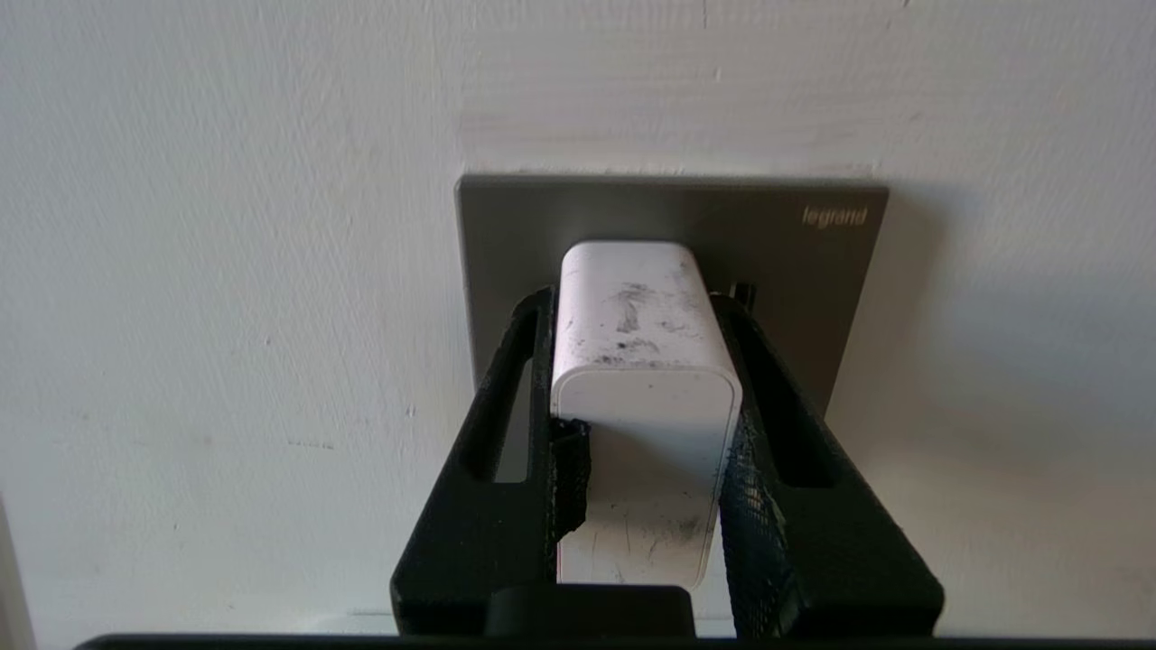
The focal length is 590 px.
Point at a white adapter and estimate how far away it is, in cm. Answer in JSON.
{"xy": [644, 371], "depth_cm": 8.8}
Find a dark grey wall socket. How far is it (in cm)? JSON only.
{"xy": [777, 237], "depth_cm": 12.3}
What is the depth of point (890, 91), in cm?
11.4
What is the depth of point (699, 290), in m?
0.111
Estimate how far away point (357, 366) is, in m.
0.156
